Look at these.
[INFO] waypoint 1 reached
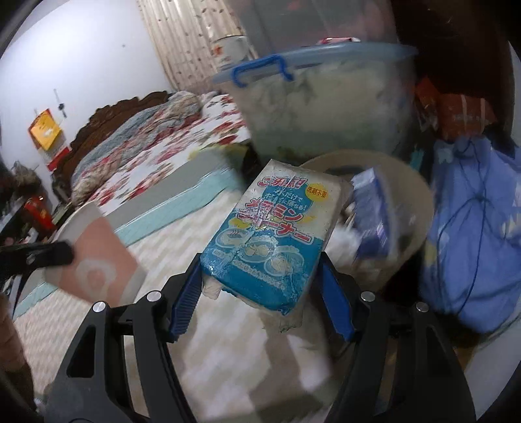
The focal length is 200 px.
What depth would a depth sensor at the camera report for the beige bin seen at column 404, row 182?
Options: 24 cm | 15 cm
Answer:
24 cm
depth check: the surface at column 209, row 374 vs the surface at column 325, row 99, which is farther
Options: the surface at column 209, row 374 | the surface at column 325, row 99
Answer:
the surface at column 325, row 99
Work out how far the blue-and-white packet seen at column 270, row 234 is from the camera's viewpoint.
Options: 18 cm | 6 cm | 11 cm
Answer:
11 cm
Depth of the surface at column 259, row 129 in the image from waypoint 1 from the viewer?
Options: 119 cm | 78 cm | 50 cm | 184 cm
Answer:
50 cm
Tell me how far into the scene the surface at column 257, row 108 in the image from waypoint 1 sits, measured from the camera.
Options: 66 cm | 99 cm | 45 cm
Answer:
45 cm
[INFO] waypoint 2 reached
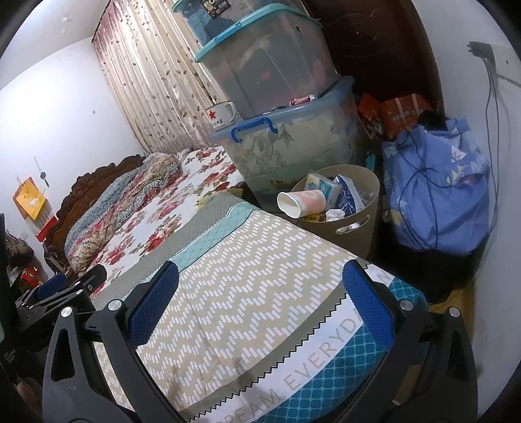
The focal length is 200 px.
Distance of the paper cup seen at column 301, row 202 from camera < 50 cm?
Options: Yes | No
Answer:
Yes
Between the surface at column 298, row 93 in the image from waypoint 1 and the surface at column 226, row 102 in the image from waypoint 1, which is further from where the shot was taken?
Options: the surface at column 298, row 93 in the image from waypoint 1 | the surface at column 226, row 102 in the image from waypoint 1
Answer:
the surface at column 226, row 102 in the image from waypoint 1
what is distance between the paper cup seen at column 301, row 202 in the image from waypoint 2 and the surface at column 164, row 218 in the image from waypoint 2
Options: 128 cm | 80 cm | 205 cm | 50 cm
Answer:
80 cm
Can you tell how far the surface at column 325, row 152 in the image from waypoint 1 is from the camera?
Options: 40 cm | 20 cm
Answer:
40 cm
